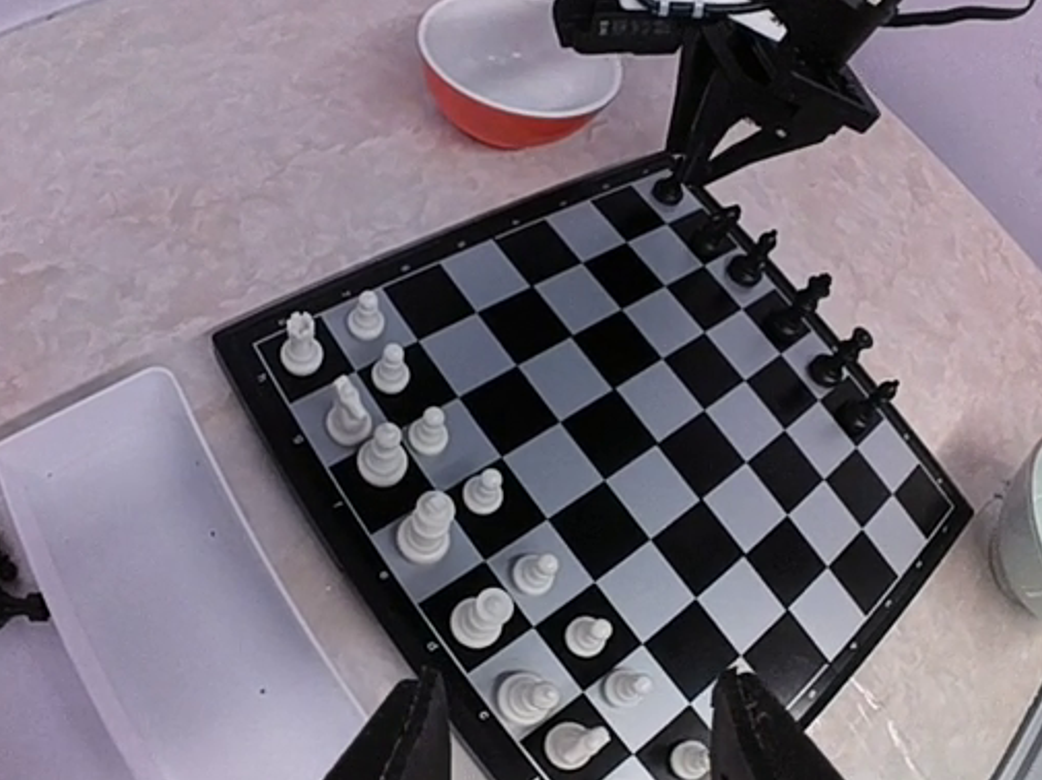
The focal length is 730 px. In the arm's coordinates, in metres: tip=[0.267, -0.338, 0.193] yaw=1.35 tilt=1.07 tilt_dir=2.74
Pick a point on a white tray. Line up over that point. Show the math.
White tray: at (135, 595)
Where the gripper would land: (428, 748)
Error right in the picture ≈ -0.118 m
Error up in the picture ≈ 0.043 m
Picture right, in the arm's axes = (cos(yaw), sin(yaw)) = (cos(1.35), sin(1.35)) = (0.219, 0.976)
Picture up, in the arm's axes = (-sin(yaw), cos(yaw)) = (-0.976, 0.219)
Move = error right · picture right + error up · picture up = -0.118 · (0.219, 0.976) + 0.043 · (-0.976, 0.219) = (-0.068, -0.106) m
Target = tip + move = (0.267, -0.338) + (-0.068, -0.106) = (0.199, -0.444) m
Distance to move = √((-0.068)² + (-0.106)²) = 0.126 m
Lined up to begin with (within 0.02 m)? 0.126 ≥ 0.02, so no
